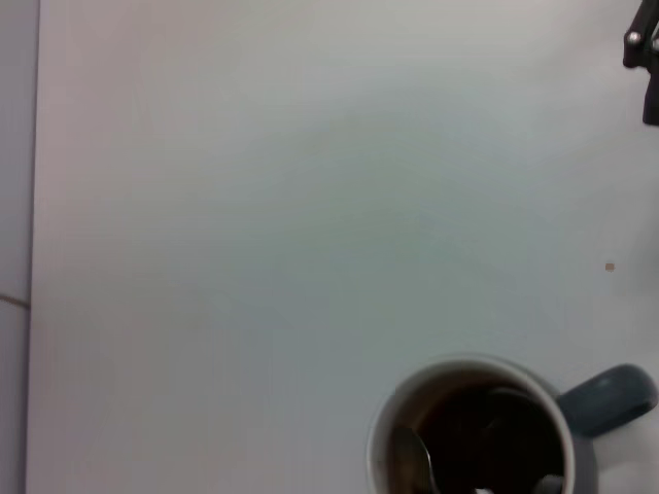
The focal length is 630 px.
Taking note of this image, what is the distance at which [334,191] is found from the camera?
1.321ft

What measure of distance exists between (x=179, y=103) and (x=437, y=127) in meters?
0.206

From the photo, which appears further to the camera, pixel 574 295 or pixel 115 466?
pixel 115 466

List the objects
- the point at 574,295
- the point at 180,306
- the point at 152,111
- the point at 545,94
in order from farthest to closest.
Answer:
the point at 152,111
the point at 180,306
the point at 545,94
the point at 574,295

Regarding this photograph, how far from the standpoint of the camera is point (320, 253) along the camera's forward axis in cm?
39.1

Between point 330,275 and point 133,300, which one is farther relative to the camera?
point 133,300

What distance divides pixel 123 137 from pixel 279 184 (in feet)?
0.500

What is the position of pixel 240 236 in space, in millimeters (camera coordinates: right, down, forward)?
(-55, -9, 420)

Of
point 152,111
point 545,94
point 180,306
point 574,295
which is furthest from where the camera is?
point 152,111

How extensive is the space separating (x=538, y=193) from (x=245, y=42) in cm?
25.2

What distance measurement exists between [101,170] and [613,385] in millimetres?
392

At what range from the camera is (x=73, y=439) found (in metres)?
0.417

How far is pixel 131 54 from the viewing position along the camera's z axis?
0.522 metres

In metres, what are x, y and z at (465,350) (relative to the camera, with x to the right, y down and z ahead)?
(0.077, 0.054, 0.337)

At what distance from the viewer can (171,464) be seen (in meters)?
0.383

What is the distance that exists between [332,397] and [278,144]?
0.584 ft

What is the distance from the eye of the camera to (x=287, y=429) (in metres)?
0.362

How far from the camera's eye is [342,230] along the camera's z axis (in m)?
0.391

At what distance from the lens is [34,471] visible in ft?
1.382

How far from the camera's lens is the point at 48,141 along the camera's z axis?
0.522 meters

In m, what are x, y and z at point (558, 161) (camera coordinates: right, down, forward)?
(0.132, -0.050, 0.353)

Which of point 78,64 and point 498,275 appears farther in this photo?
point 78,64

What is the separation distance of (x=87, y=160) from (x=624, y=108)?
38.3cm
